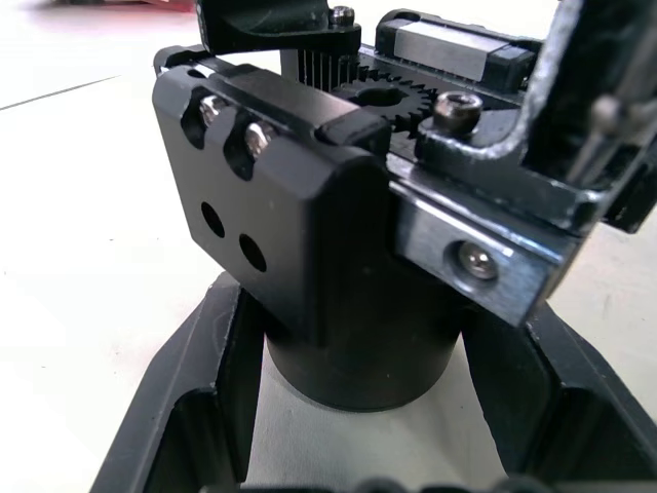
Find the distance between pixel (136,308) and pixel (59,409). In centimeters, please. A rough figure will do.
Answer: ~3 cm.
Find the distance between pixel (209,211) and pixel (409,25). In centimeters, please. A rough figure will do.
Answer: ~5 cm.
Find the distance between pixel (75,428) and pixel (223,460). In centimeters, please. A rough figure will do.
Answer: ~5 cm.
Which one is less deep in the scene, pixel (136,308) or pixel (75,428)?
Answer: Pixel (75,428).
